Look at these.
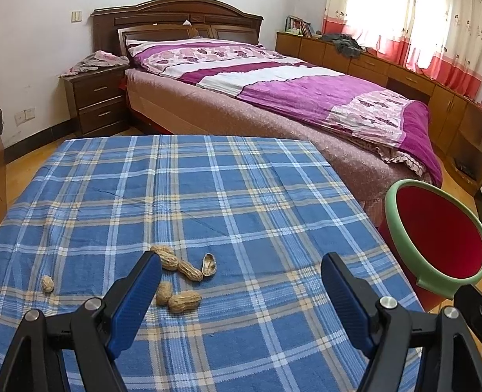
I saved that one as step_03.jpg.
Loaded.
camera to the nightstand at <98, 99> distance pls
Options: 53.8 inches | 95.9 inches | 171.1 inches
53.8 inches
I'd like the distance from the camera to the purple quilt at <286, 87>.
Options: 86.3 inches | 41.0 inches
41.0 inches
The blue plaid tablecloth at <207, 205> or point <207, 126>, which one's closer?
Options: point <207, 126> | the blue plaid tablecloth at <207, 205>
the blue plaid tablecloth at <207, 205>
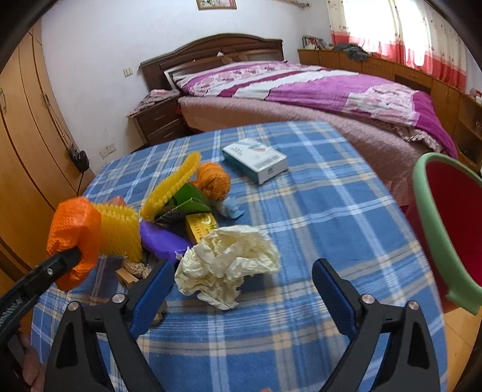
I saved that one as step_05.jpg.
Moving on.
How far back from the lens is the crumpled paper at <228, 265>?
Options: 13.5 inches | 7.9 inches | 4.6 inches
4.6 inches
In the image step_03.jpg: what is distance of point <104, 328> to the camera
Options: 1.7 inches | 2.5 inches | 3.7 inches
2.5 inches
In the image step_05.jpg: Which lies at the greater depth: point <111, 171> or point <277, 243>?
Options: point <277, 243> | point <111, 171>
point <111, 171>
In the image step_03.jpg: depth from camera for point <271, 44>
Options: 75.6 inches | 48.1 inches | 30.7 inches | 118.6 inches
118.6 inches
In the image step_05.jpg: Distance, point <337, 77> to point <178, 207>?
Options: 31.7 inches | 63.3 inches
63.3 inches
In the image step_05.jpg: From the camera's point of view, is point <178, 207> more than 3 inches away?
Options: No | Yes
Yes
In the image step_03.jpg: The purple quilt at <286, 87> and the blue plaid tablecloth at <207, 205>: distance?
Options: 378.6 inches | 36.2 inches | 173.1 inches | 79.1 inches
36.2 inches
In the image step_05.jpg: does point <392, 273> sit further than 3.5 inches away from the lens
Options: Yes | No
Yes
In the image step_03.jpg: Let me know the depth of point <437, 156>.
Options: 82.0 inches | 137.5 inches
82.0 inches
